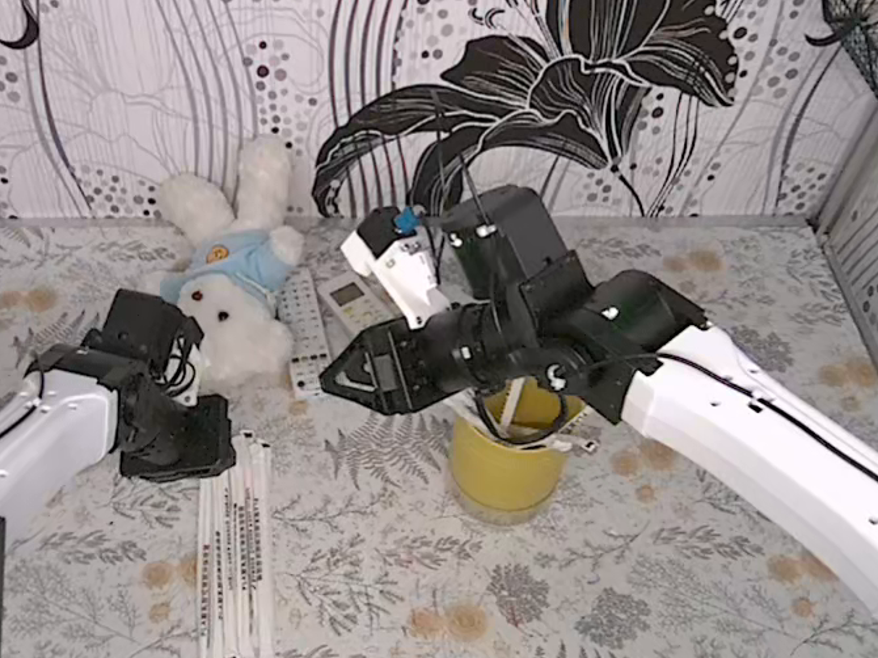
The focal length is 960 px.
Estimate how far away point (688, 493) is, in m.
0.990
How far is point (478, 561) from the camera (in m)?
0.944
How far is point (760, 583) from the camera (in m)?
0.927
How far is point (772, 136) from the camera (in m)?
1.191
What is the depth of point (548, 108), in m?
1.149
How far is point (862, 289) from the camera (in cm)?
121.1
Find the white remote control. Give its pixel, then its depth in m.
(299, 304), 1.131 m
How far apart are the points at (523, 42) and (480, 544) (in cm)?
55.5
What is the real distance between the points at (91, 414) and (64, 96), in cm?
60.0
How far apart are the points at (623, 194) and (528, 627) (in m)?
0.606
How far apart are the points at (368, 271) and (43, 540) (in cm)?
48.7
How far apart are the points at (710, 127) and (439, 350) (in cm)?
69.1
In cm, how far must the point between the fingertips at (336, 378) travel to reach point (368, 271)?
10.5
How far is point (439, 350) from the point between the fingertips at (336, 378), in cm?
12.4
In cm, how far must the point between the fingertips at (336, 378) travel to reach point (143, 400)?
15.4
